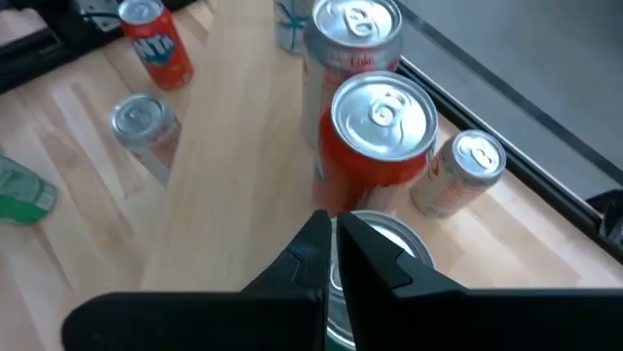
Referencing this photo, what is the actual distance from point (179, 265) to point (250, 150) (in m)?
0.112

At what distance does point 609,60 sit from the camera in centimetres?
168.6

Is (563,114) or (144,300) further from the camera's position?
(563,114)

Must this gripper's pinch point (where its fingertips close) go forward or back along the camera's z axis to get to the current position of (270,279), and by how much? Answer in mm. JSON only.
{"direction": "back", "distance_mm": 47}

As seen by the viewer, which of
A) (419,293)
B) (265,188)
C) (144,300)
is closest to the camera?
(144,300)

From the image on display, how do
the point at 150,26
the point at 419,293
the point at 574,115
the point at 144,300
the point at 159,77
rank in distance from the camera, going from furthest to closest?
the point at 574,115 > the point at 159,77 > the point at 150,26 > the point at 419,293 > the point at 144,300

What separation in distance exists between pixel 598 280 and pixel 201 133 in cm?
49.3

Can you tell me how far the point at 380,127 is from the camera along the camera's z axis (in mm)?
157

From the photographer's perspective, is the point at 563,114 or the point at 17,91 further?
the point at 563,114

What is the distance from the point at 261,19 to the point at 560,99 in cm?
180.1

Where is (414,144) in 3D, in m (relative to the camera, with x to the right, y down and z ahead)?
(0.052, -0.013, 0.156)

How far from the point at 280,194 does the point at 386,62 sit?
0.446 feet

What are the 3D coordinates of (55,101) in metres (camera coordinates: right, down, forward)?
(-0.390, -0.108, 0.482)

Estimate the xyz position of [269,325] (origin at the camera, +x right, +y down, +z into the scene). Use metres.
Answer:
(-0.005, 0.018, 0.037)

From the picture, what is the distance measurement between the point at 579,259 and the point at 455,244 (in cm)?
15.7

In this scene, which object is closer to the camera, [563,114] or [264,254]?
[264,254]

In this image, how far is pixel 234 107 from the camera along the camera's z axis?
0.308 metres

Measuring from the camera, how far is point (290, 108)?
0.310 metres

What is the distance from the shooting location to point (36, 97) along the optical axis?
19.07 inches

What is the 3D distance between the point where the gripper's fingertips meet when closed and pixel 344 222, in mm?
15

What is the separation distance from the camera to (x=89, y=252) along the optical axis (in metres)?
0.387

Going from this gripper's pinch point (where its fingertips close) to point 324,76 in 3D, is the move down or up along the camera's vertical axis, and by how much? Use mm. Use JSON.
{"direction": "up", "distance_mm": 79}

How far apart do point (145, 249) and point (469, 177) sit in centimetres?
38.1

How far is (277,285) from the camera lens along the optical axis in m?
0.060

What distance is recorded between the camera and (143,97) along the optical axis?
33.9cm

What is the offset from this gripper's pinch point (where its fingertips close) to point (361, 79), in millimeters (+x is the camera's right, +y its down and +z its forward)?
(17, -68, 60)

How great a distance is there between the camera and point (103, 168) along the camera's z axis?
0.436 meters
